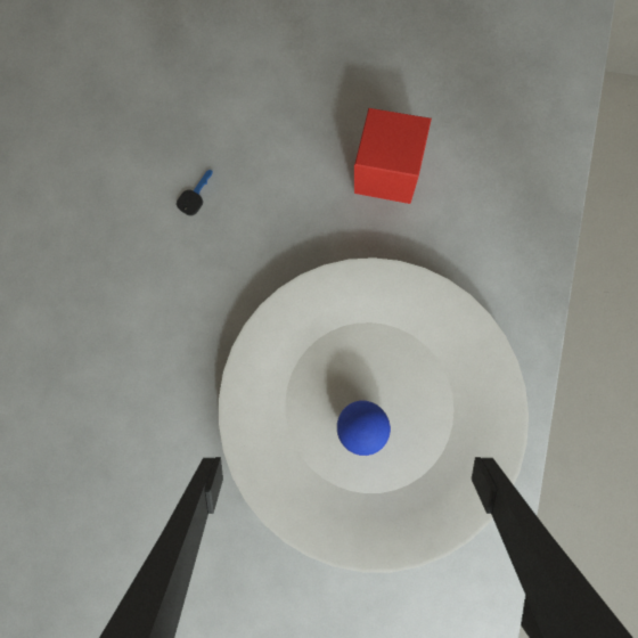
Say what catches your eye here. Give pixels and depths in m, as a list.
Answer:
- block (390, 155): 0.344 m
- key (193, 197): 0.406 m
- plate (389, 362): 0.365 m
- ball (364, 427): 0.317 m

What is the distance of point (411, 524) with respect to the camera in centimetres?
33.5

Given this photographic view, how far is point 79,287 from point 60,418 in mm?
122

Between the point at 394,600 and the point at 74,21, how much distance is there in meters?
0.644

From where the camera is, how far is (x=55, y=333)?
0.400 m

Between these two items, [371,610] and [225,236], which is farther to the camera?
[225,236]

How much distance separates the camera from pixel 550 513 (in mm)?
1082

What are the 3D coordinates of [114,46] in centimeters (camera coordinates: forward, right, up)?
(44.6, -21.5, 28.7)

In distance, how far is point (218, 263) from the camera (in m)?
0.397

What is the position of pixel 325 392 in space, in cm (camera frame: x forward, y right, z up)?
(36.6, 0.5, -6.3)

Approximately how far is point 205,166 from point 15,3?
302mm

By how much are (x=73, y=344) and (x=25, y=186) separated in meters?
0.174

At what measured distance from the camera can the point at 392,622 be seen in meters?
0.337

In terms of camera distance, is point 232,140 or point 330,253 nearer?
point 330,253

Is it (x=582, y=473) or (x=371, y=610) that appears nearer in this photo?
(x=371, y=610)

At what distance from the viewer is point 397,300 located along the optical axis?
1.201ft

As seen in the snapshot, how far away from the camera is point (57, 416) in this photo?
1.269ft

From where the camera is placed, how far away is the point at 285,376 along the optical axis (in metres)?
0.370
